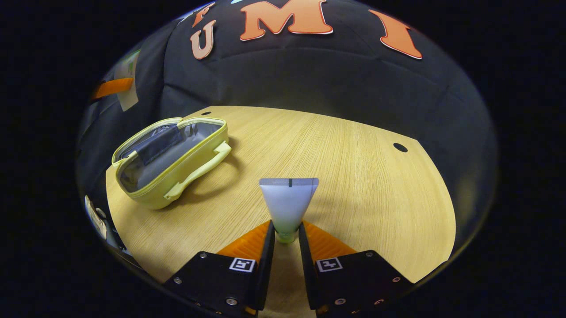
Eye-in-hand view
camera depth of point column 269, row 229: 12.0 cm
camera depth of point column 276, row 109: 54.4 cm
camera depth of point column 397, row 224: 15.6 cm
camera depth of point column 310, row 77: 39.9 cm
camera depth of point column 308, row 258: 7.6 cm
